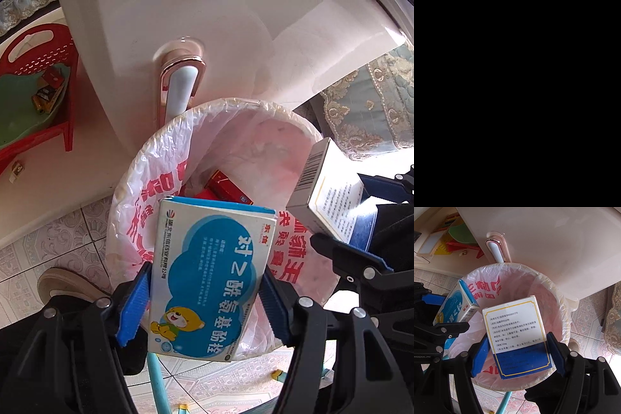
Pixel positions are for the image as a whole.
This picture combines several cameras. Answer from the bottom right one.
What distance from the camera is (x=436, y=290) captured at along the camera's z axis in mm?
476

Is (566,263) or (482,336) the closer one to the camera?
(566,263)

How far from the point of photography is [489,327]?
10.6 centimetres

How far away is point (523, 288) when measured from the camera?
0.232m

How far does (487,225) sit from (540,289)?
14.8cm

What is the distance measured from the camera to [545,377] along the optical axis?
151 mm

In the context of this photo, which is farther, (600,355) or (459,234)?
(600,355)

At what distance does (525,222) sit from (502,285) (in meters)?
0.152

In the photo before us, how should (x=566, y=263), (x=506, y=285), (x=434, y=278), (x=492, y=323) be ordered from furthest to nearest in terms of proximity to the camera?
(x=434, y=278)
(x=506, y=285)
(x=566, y=263)
(x=492, y=323)

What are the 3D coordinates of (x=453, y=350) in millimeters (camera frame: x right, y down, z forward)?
(-140, 88, 181)

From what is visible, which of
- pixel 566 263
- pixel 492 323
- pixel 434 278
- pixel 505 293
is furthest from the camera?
pixel 434 278

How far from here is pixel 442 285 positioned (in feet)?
1.557

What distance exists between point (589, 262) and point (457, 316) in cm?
20.2

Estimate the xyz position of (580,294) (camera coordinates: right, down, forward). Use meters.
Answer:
(0.162, -0.041, 0.230)

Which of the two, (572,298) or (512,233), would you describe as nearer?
(512,233)

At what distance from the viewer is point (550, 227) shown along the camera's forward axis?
3.27 inches

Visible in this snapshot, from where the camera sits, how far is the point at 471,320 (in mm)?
246

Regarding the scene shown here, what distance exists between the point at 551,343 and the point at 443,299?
177mm

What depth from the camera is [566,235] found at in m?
0.086

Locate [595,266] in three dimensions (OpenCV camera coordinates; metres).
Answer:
(0.116, -0.066, 0.110)

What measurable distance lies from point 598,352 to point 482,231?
62.2 cm

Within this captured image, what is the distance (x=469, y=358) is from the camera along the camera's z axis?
0.073 meters

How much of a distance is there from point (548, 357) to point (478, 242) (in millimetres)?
213
